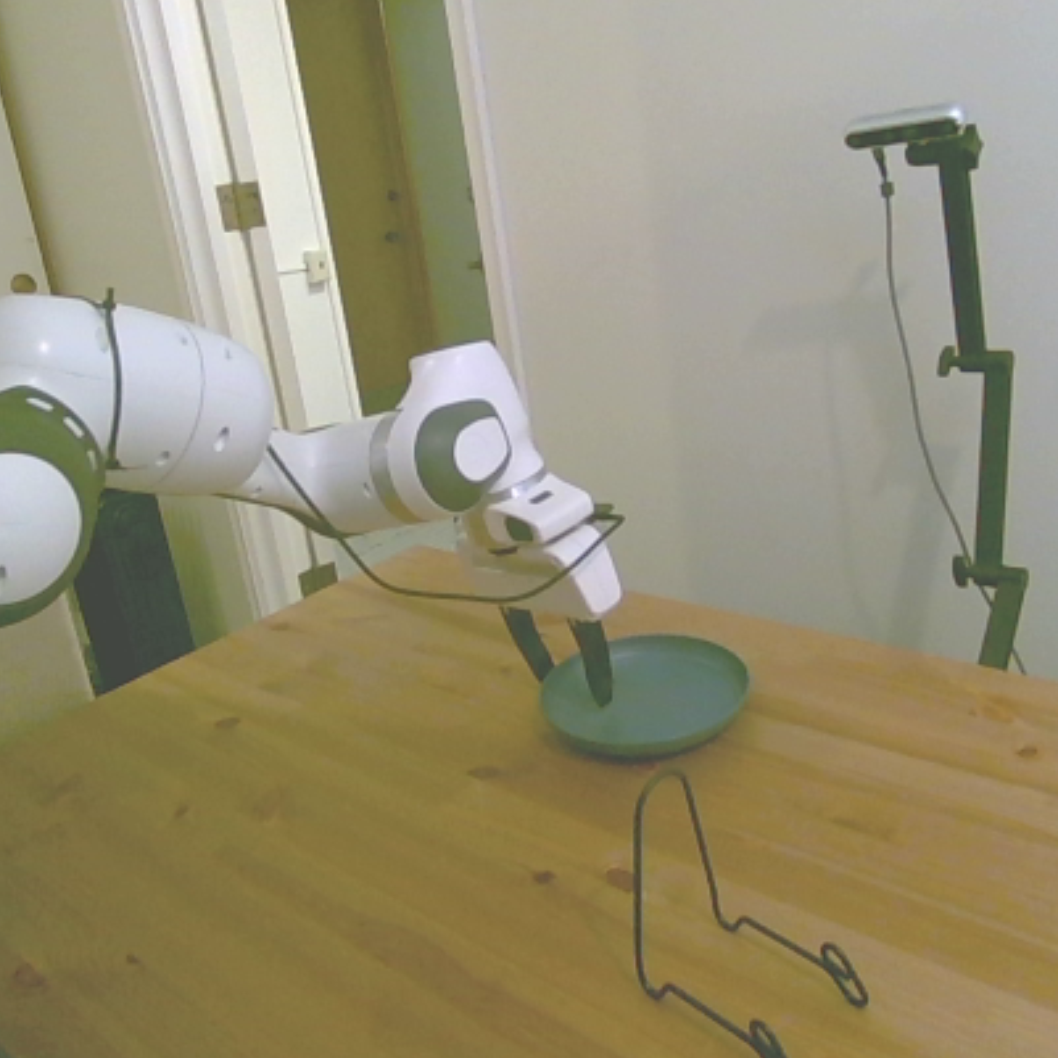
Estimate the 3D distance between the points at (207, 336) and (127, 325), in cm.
5.4
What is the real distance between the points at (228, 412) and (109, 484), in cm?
7.7
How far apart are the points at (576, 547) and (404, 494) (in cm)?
15.4
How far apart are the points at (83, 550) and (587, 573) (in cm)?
44.9
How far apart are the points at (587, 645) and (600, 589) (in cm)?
7.0
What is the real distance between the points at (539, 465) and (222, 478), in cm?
33.2
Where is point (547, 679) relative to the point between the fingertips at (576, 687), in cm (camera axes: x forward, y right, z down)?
2.9, -2.8, -0.1
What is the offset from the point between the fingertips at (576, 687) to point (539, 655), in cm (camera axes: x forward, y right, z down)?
2.4, -3.5, -2.5
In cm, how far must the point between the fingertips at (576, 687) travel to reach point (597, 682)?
5.5
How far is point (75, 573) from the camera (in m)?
0.49
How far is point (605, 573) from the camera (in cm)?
87.7
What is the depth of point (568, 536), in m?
0.87
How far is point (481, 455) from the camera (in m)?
0.83
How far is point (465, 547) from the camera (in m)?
0.99
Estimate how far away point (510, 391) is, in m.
0.90
